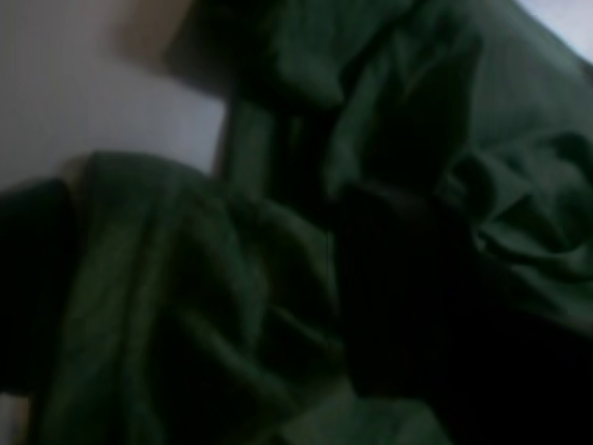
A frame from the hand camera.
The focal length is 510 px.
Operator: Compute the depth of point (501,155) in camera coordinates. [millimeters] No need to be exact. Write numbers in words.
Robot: Two hundred sixty-seven millimetres
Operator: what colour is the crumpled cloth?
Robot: dark green
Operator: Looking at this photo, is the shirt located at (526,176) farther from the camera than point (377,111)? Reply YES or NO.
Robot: YES
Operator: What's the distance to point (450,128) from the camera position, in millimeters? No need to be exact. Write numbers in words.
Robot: Two hundred six millimetres
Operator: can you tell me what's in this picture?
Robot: a blurry, dim close-up of crumpled dark green cloth on a pale surface, with black shapes, probably gripper fingers, in front of it and at the left edge.
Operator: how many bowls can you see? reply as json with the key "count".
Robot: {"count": 0}
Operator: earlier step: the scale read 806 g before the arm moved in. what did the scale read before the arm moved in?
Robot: 806 g
